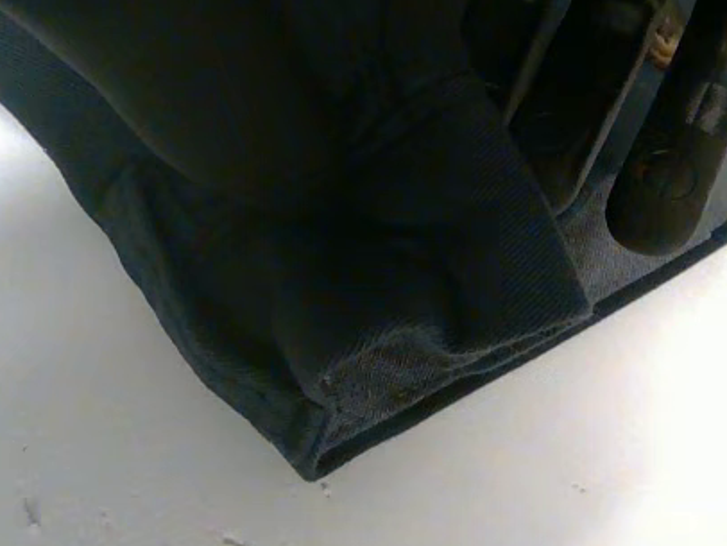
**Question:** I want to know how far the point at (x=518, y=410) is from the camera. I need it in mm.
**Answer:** The point at (x=518, y=410) sits about 147 mm away.

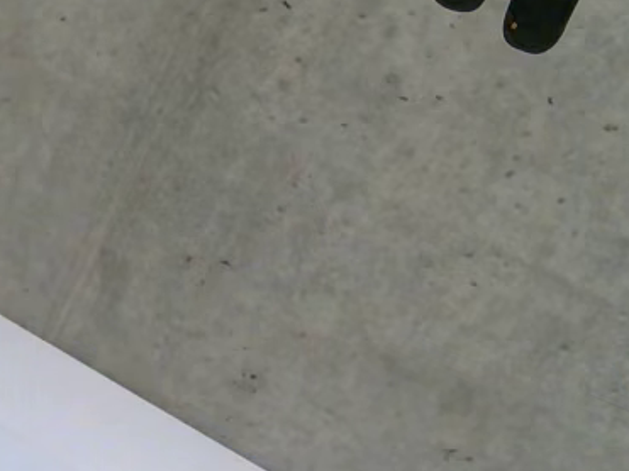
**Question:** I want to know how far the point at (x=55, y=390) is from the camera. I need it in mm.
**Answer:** The point at (x=55, y=390) sits about 618 mm away.

